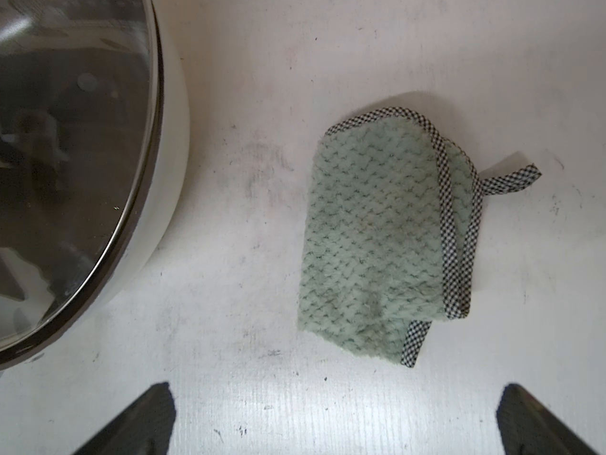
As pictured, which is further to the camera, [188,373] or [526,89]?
[188,373]

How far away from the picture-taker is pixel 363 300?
0.20m

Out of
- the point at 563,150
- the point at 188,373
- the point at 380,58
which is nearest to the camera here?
the point at 563,150

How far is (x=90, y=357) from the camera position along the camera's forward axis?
0.979 feet

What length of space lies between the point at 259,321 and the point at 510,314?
0.18 meters

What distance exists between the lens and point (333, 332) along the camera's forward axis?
0.21 meters

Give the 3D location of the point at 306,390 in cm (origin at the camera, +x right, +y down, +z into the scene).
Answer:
(0.4, 11.2, 23.8)

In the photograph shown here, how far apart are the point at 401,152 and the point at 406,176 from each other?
0.01 m

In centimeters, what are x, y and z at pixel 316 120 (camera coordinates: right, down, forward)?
(1.2, -7.7, 24.6)

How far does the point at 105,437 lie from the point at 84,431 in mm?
288

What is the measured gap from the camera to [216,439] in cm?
25.8

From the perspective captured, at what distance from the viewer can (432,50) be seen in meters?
0.22

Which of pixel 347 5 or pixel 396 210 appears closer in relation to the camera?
pixel 396 210

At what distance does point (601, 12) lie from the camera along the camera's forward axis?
0.629 ft

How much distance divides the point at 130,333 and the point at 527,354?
30.5 centimetres

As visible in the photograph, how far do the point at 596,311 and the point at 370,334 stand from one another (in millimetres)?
143

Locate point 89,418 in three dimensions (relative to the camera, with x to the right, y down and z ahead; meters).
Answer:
(-0.182, 0.153, 0.295)

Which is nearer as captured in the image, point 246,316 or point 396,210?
point 396,210

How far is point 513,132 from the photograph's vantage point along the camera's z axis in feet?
0.67

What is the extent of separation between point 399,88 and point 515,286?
0.15 metres

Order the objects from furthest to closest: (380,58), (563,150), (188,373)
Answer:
(188,373), (380,58), (563,150)

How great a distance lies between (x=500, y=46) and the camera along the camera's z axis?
209mm

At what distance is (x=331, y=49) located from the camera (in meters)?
0.25
